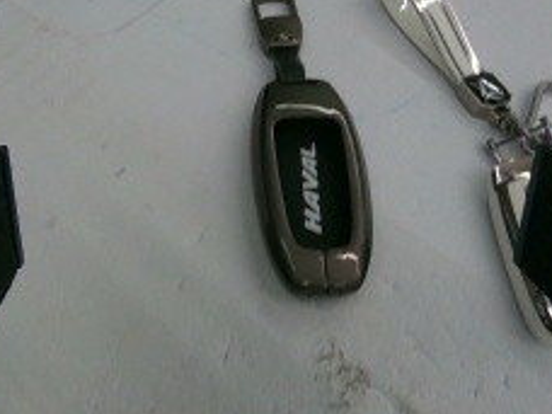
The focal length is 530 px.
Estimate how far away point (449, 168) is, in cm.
20.5
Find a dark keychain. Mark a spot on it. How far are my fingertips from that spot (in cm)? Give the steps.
Where the fingertips would meet: pixel (251, 175), depth ≈ 11.2 cm
Dark keychain: pixel (308, 158), depth ≈ 19.0 cm
Forward = object depth - fingertip depth = 19.0 - 11.2 = 7.8 cm
Right of the fingertips ≈ 2.7 cm
Down from the fingertips ≈ -0.1 cm
Distance = √(forward² + right² + down²) = √(7.8² + 2.7² + (-0.1)²) = 8.3 cm
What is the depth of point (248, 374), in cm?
16.3
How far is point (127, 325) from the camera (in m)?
0.17
